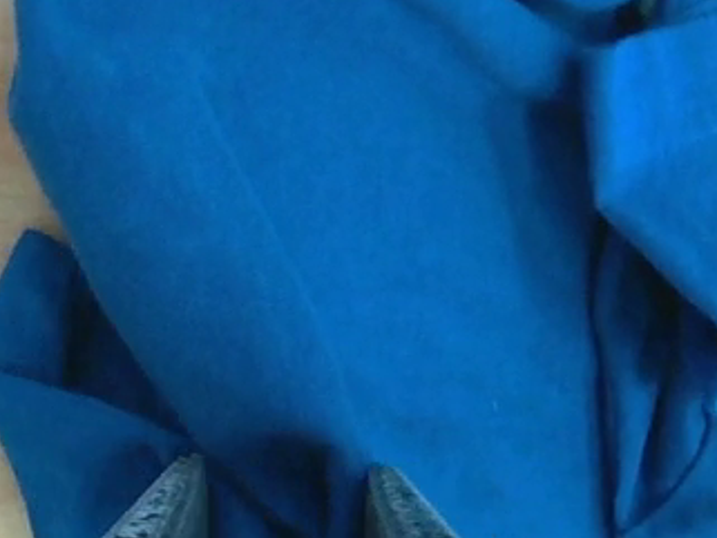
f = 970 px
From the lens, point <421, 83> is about 193 mm away.
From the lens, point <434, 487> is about 191 mm away.
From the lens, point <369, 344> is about 185 mm away.
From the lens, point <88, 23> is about 157 mm away.
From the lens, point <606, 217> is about 197 mm away.
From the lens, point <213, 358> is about 151 mm away.
